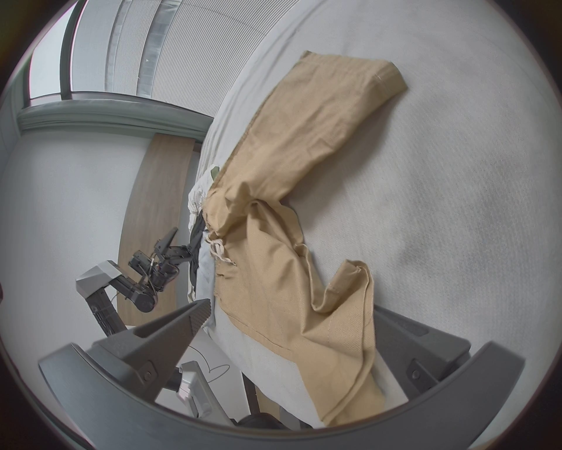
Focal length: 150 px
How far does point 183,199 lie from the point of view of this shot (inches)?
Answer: About 41.1 in.
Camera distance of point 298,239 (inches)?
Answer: About 6.5 in.
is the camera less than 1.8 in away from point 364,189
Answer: No.
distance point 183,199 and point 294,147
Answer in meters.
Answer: About 1.201 m.
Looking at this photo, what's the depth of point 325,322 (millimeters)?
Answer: About 92 mm.
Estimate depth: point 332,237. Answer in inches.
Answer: About 5.2 in.
